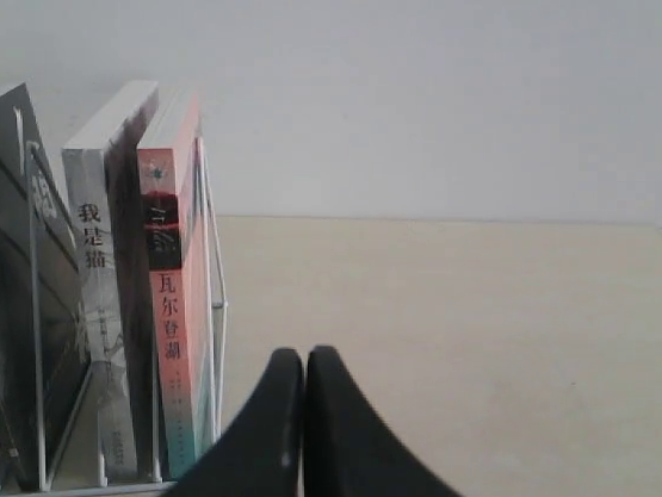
is point x=523, y=248 further away than 1.1 metres from cam
(Y/N) -> N
Point x=594, y=403 and point x=581, y=287: which one is nearer to the camera? -> point x=594, y=403
Give me the depth of point x=247, y=297. No need to be exact. -> 0.54 metres from the camera.
Which one is more in the foreground, point x=200, y=322 or point x=420, y=4? -> That would be point x=200, y=322.
At what distance from the camera does point x=354, y=360 appear? No need to be exact. -> Its depth is about 0.46 metres.
